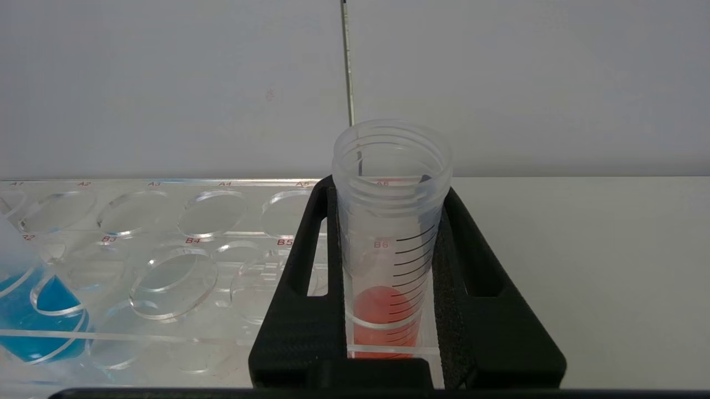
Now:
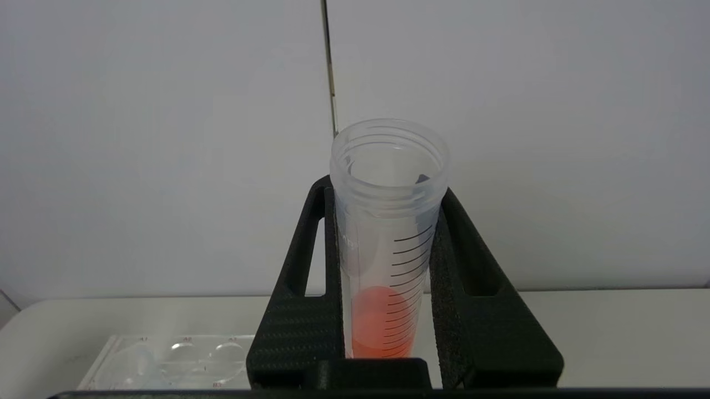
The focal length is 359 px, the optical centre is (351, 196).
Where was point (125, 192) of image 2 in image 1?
out of view
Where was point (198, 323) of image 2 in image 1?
[136, 209]
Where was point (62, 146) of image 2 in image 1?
out of view
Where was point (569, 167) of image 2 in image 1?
out of view
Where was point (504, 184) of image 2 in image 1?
out of view
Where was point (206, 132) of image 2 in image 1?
out of view
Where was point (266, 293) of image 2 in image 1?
[233, 176]
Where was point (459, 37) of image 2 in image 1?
out of view
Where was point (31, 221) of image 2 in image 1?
out of view
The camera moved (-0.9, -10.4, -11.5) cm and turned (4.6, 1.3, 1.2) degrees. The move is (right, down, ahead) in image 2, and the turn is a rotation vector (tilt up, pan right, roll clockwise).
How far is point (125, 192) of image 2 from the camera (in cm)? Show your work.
Match in image 1: out of view, so can't triangulate
Estimated depth ~ 34.0 cm
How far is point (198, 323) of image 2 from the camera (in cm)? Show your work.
Match in image 1: (136, 209)
Lens distortion: small
Corrected for the turn = (136, 209) rotated by (-4.6, -1.3, -1.2) degrees = (124, 243)
Shift in y = 243 - 323 = -80 px
Pixels from centre = 243 - 196 = 47 px
Depth = (focal length * move down - pixels from centre * move ahead) / shift = (359 * (-10.4) - 47 * (-11.5)) / (-80) = (-3733.6 - (-540.5)) / (-80) = -3193.1 / (-80) = 39.9 cm
